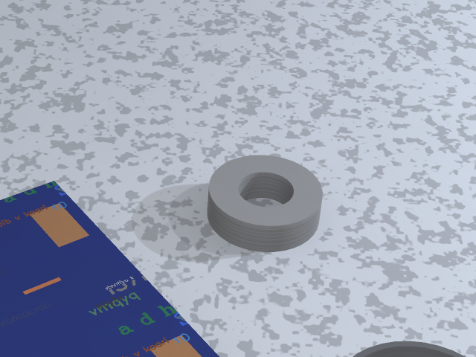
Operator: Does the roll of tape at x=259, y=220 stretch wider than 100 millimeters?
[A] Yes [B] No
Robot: B
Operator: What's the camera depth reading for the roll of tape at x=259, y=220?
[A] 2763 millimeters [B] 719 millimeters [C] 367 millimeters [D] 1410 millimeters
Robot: B
